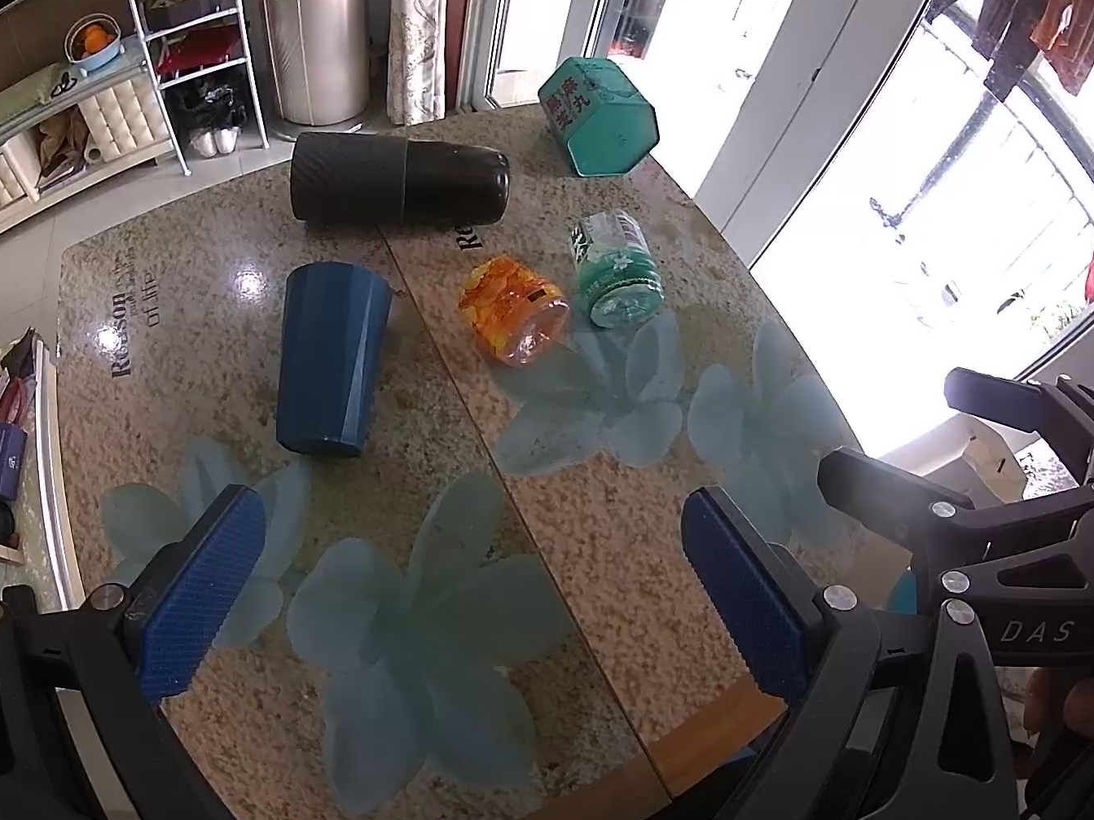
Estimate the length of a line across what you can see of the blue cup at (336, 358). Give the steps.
Physical size ≈ 6.3 cm
Edges: (282, 355), (378, 362)
Size in the image = √((378 − 282)² + (362 − 355)²) = 96 px
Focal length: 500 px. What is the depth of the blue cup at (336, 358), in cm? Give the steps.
Depth = focal length × physical size / size in the image = 500 × 6.3 / 96 = 32.8 cm
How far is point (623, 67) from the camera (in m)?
1.811
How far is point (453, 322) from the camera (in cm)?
39.3
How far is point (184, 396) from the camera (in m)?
0.336
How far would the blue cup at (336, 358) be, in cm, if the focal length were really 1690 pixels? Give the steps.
Depth = focal length × physical size / size in the image = 1690 × 6.3 / 96 = 110.9 cm
